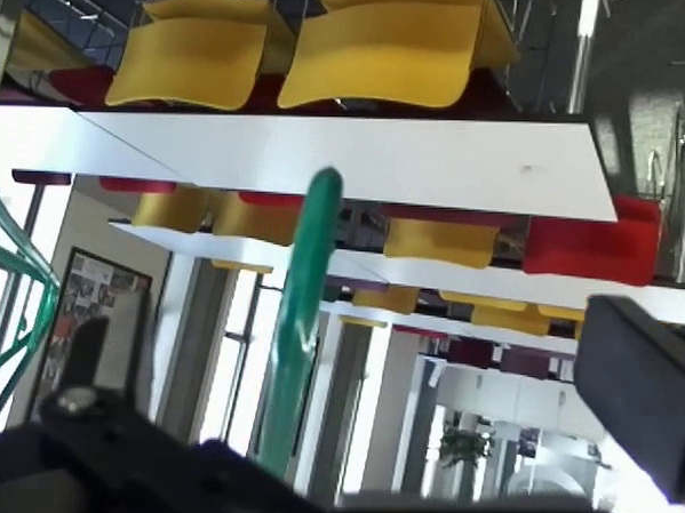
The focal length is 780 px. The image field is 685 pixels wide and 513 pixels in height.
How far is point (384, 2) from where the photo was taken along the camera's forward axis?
195.6 centimetres

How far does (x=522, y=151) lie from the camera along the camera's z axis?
2.03 m

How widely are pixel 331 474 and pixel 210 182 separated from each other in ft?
14.45

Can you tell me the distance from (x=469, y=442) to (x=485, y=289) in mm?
3501

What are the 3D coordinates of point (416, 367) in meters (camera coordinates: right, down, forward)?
(0.624, 0.974, 7.184)

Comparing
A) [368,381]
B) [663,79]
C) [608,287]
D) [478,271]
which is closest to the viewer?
[663,79]

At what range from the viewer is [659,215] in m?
3.10

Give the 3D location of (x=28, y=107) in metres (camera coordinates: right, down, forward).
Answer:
(-1.061, -0.504, 2.502)

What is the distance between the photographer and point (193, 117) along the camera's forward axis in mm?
2248

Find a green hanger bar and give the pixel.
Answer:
(305, 305)

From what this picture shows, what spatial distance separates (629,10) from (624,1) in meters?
0.05

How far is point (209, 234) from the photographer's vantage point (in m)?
4.18

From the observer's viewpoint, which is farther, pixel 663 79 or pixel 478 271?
pixel 478 271

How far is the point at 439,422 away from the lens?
7.14 meters

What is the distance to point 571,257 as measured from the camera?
318.5cm

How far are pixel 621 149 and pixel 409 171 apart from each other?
187.1cm

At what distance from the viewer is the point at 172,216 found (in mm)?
4078

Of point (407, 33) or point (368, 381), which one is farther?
point (368, 381)
